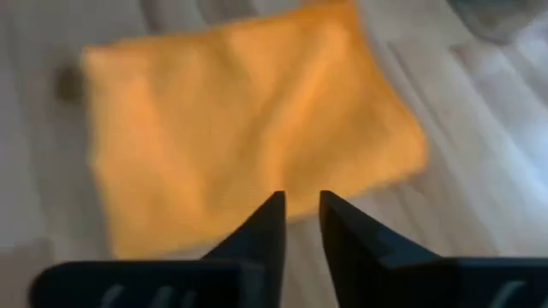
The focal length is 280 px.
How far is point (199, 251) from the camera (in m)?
0.169
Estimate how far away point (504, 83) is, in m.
0.222
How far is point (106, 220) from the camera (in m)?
0.171
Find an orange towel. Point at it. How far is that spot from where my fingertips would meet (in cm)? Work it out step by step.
Where the fingertips would meet: pixel (304, 203), depth ≈ 10.9 cm
Orange towel: pixel (248, 109), depth ≈ 20.0 cm
Forward = object depth − fingertip depth = 20.0 − 10.9 = 9.1 cm
Right of the fingertips ≈ -3.1 cm
Down from the fingertips ≈ -5.1 cm
Distance = √(forward² + right² + down²) = √(9.1² + (-3.1)² + (-5.1)²) = 10.9 cm
